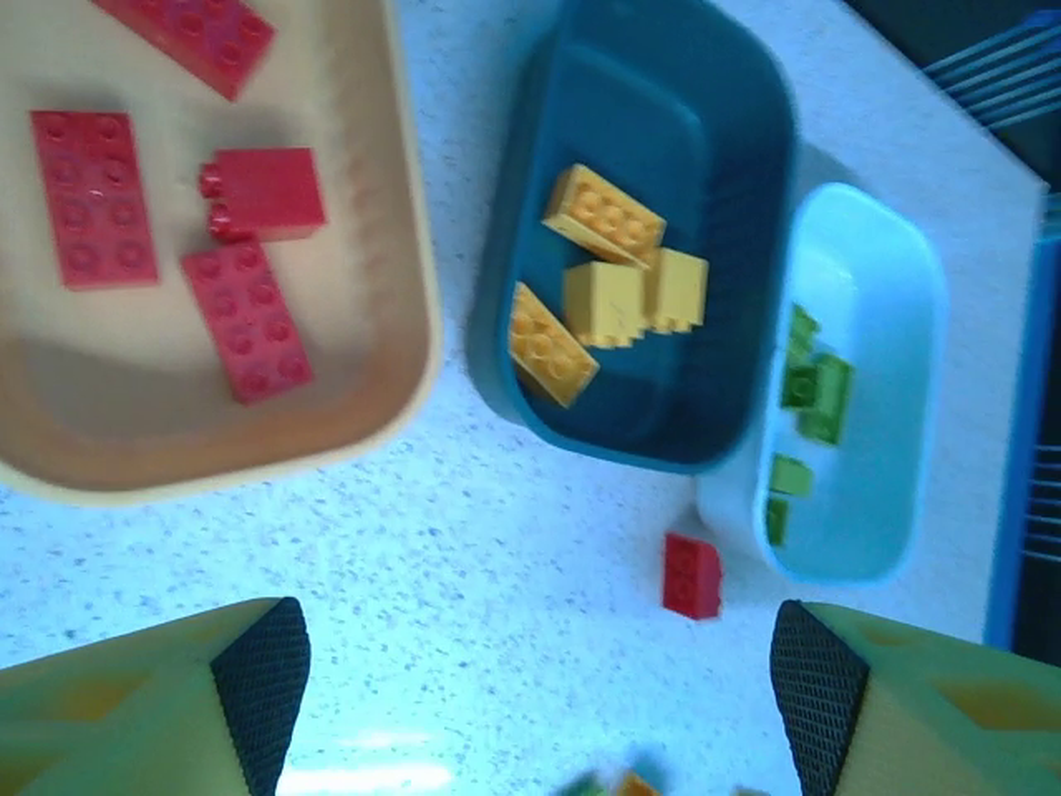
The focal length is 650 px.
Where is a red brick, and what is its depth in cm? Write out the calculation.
Pixel: (692, 574)
Edge pixels: (691, 536), (691, 619)
Size in the image = 619 - 536 = 83 px
True size: about 5.0 cm
Distance from the camera = focal length * true size / size in the image = 650 * 5.0 / 83 = 39.2 cm
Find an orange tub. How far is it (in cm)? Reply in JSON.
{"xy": [218, 450], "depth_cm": 26.6}
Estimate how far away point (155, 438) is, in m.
0.266
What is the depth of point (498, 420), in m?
0.350
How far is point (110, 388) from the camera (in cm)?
25.9
